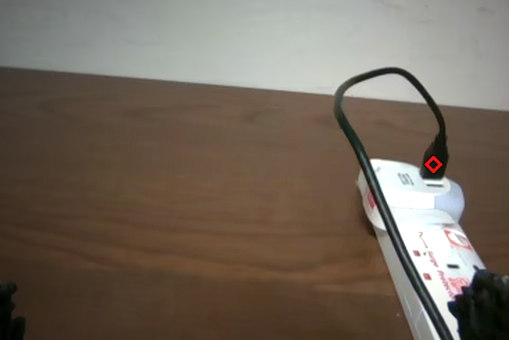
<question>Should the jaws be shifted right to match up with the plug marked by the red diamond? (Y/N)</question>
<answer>Y</answer>
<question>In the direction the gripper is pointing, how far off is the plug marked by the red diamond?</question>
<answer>approximately 26.3cm</answer>
